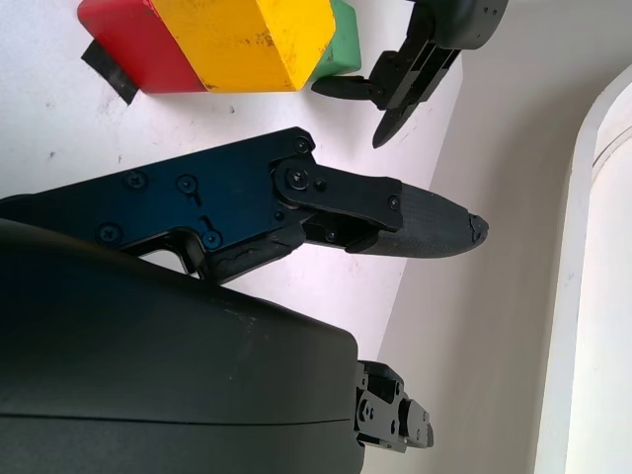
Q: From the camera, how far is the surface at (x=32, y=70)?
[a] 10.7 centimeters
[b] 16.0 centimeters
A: b
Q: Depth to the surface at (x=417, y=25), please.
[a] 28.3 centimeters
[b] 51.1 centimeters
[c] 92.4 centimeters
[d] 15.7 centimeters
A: a
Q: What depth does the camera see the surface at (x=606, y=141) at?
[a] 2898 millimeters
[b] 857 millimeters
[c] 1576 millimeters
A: b
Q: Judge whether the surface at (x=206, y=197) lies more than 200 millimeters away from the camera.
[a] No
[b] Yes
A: a
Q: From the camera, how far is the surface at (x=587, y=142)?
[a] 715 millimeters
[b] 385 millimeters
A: a
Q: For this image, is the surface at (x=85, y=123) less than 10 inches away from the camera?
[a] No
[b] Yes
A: b
